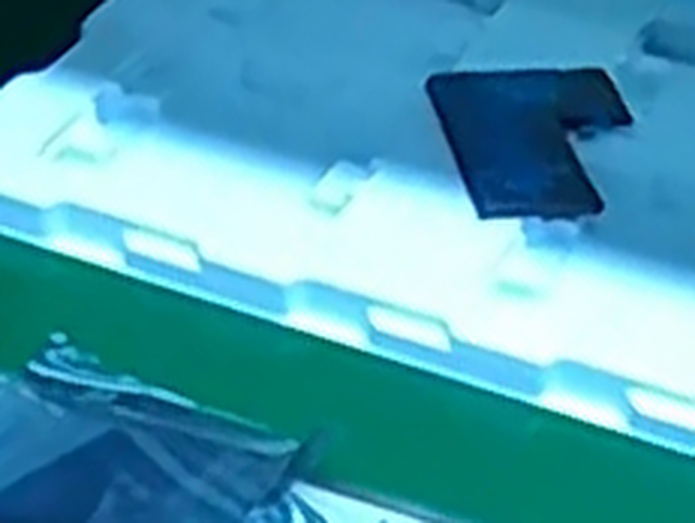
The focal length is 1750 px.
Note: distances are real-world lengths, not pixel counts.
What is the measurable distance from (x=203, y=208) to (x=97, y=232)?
3.4 centimetres

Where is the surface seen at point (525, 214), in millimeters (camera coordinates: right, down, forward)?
(52, -14, 515)

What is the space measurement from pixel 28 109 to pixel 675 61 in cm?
22.2

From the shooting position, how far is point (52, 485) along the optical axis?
0.414 m

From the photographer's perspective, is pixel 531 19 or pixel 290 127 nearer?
pixel 290 127

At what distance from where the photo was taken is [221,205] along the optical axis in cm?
52.2

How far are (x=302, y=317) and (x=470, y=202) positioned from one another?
0.067 m

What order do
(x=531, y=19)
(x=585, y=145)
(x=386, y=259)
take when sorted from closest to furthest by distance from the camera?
(x=386, y=259) < (x=585, y=145) < (x=531, y=19)

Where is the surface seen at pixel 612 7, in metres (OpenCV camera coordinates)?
(0.095, -0.091, 0.625)

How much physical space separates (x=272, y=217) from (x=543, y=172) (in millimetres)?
84

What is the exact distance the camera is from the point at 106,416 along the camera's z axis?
0.438m

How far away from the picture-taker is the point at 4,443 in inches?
16.71

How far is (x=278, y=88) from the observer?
58.0cm

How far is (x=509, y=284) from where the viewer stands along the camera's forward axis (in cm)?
49.2

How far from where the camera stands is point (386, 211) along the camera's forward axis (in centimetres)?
51.0

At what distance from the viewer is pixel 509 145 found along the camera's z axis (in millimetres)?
537

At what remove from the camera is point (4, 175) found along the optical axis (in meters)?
0.521

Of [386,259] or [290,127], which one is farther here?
[290,127]

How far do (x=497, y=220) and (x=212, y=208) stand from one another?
8.4 cm

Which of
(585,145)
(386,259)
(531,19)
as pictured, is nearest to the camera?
(386,259)

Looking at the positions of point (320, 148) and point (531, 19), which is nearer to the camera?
point (320, 148)

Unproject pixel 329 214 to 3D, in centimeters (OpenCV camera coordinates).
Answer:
(-0.5, -1.3, 51.1)

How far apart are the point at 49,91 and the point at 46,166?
1.31 inches
